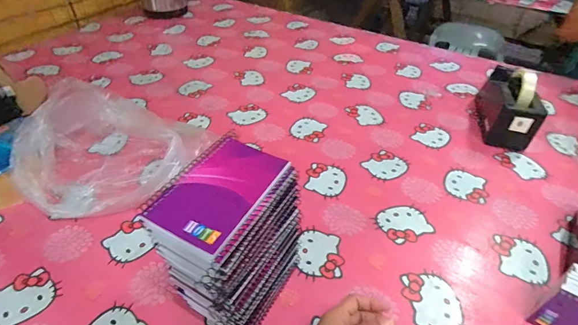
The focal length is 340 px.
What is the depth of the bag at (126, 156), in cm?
61.7
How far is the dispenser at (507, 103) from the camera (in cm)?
72.1
